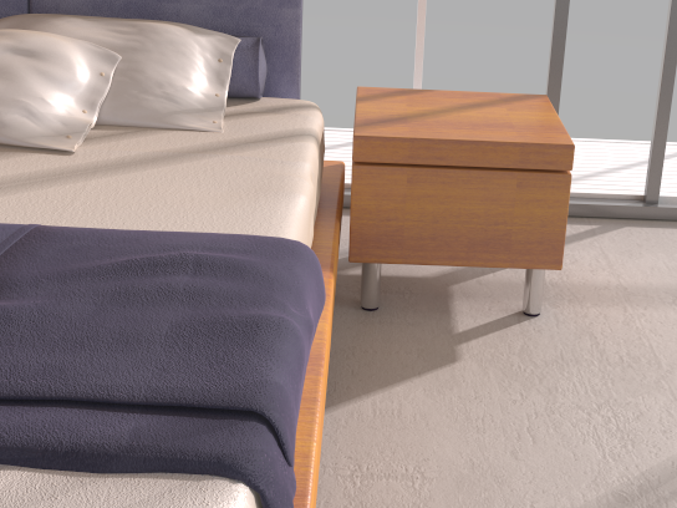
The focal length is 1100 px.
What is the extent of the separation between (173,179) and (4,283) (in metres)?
0.71

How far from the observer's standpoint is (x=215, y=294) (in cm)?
201

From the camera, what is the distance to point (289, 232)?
242cm

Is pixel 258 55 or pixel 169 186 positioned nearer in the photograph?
pixel 169 186

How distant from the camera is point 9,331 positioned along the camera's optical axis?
1.86 metres

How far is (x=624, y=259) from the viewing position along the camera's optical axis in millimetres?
3764

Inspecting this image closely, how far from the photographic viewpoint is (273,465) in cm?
163

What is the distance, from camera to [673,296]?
11.4ft

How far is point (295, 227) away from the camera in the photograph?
8.09 ft

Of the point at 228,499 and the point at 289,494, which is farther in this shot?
the point at 289,494

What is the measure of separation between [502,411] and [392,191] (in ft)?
2.33

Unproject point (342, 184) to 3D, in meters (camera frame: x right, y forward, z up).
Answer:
(0.01, 3.50, 0.22)

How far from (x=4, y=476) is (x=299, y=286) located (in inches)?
28.7

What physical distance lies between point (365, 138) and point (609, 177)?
63.7 inches

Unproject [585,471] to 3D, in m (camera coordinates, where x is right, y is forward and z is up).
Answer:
(0.58, 2.58, -0.51)

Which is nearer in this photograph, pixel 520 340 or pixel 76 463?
pixel 76 463

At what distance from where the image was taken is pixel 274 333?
1888 mm

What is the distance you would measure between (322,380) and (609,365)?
1067mm

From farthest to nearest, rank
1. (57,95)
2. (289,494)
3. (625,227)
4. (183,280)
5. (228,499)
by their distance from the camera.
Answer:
(625,227) > (57,95) > (183,280) > (289,494) > (228,499)

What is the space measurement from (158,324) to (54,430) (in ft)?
1.07

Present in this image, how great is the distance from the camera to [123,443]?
1582 millimetres

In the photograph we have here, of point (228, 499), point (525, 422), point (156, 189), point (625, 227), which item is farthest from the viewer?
point (625, 227)

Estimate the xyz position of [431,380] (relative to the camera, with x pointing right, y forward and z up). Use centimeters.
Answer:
(25, 296, -34)
